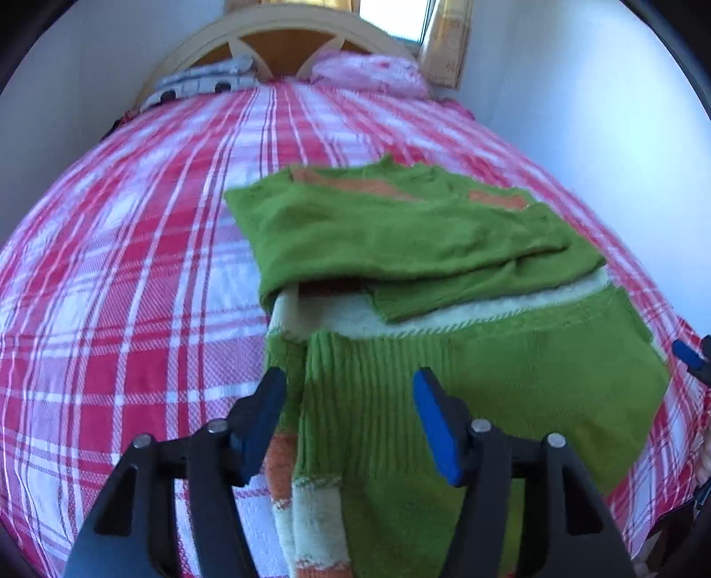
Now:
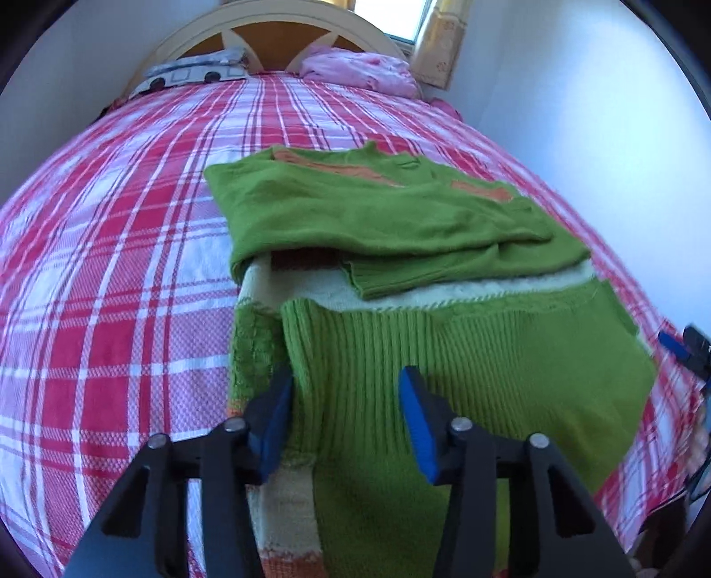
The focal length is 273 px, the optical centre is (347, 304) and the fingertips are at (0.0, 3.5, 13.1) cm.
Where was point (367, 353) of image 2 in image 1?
[389, 377]
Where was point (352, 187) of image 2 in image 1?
[370, 206]
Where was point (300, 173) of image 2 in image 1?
[319, 195]
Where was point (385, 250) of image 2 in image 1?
[406, 275]
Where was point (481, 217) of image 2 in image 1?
[498, 232]
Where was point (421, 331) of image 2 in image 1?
[440, 354]
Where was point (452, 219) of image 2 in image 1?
[469, 236]
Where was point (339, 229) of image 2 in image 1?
[360, 255]
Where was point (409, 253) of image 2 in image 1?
[429, 275]
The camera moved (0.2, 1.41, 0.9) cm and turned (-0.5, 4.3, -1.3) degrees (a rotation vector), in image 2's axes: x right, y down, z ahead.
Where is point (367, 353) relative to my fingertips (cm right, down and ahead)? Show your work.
Match in image 1: (389, 377)
Lens distortion: too large to triangulate
Depth: about 13.2 cm
Right of the camera = (x - centre x) * depth / focal length = (367 - 347) * 13.2 / 273 = 1.0 cm
Down from the camera = (y - centre y) * depth / focal length = (353 - 304) * 13.2 / 273 = 2.4 cm
From the fingertips = (right, down, depth) - fingertips = (1.0, 2.4, 13.2) - (0.0, 3.5, 13.1) = (1.0, -1.1, 0.1) cm
Would the fingertips close on that exact spot? maybe
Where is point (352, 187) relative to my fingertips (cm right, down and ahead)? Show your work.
Match in image 1: (370, 206)
Lens distortion: too large to triangulate
Depth: about 23.0 cm
Right of the camera: about 0.4 cm
Down from the camera: about -10.5 cm
From the fingertips = (right, down, depth) - fingertips = (0.4, -10.5, 23.0) - (0.0, 3.5, 13.1) = (0.4, -14.0, 9.9) cm
Would the fingertips close on that exact spot? no
